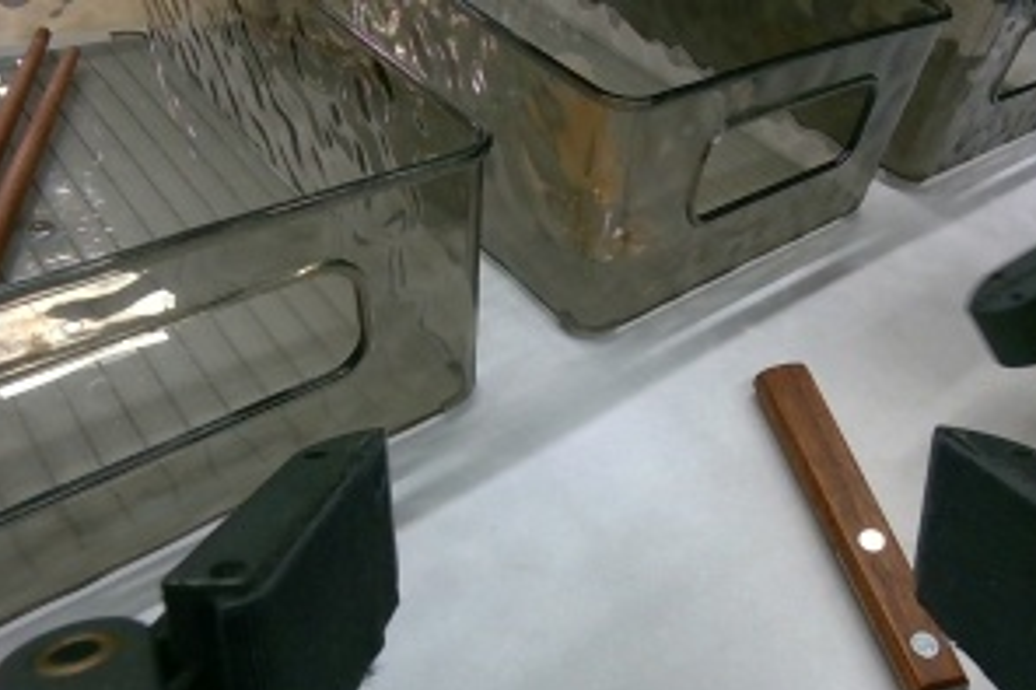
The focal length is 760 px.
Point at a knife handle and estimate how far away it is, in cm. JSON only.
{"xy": [813, 443], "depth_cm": 20.3}
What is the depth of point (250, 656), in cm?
6.4
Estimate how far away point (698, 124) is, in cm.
19.5
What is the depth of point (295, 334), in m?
0.21
